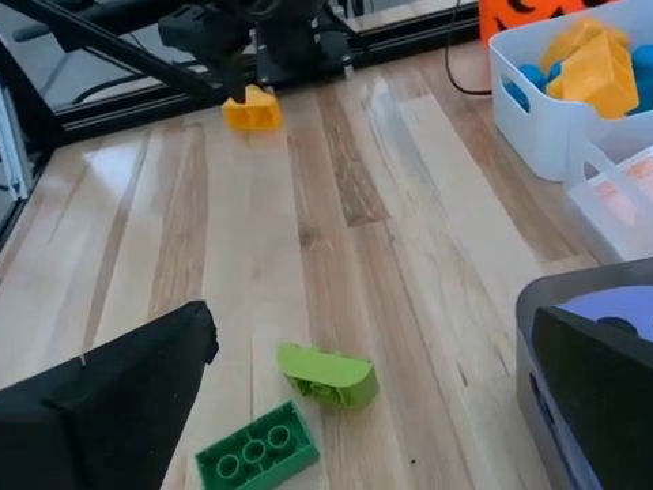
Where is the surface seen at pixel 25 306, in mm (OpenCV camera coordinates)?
(-273, 56, 402)

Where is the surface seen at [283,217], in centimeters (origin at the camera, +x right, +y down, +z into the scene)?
(-4.0, -2.6, 41.6)

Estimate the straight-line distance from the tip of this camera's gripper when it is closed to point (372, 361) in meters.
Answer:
0.20

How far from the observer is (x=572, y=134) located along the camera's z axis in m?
0.32

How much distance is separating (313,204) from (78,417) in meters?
0.37

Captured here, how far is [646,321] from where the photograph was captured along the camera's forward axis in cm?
19.2

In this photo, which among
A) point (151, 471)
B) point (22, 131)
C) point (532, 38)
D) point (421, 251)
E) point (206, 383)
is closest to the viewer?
point (151, 471)

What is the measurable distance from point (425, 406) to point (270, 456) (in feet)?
0.32

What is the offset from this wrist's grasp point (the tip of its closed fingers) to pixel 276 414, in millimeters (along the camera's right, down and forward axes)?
(-41, 82, 155)

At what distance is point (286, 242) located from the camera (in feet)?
1.29

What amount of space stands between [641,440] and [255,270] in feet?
1.07

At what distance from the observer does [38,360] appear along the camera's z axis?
1.169 feet

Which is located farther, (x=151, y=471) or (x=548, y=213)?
(x=548, y=213)

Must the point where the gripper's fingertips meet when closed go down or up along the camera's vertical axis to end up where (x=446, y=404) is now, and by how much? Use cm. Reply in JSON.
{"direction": "down", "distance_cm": 7.8}

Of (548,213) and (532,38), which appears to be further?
(532,38)

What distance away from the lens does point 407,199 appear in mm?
400

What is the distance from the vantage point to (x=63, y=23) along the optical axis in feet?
1.66

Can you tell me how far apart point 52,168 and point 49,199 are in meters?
0.07

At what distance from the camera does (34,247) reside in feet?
1.51

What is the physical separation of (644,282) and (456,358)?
0.12 m

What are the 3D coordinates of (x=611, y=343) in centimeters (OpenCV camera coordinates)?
(5.3, 1.8, 8.2)

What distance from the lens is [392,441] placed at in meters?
0.26

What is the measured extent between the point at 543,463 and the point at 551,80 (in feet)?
0.97

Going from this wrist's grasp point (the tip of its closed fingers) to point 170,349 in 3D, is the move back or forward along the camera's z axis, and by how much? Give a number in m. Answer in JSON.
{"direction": "back", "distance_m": 0.023}

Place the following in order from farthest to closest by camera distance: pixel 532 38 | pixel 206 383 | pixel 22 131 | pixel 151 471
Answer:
pixel 22 131 → pixel 532 38 → pixel 206 383 → pixel 151 471

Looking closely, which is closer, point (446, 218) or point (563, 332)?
point (563, 332)

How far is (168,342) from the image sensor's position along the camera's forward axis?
0.09 m
